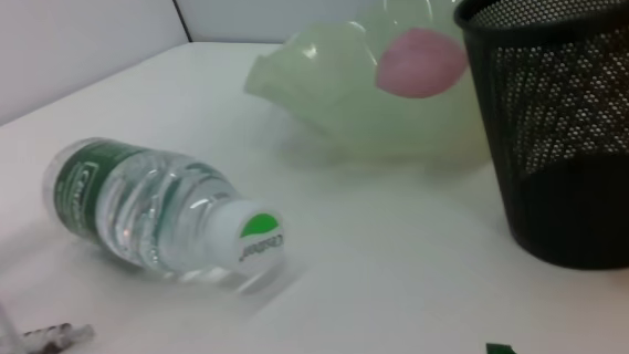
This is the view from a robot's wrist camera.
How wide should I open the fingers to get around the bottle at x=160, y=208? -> 5.8 cm.
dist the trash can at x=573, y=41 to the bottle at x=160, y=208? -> 20.0 cm.
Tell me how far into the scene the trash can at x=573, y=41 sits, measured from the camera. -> 22.6 cm.
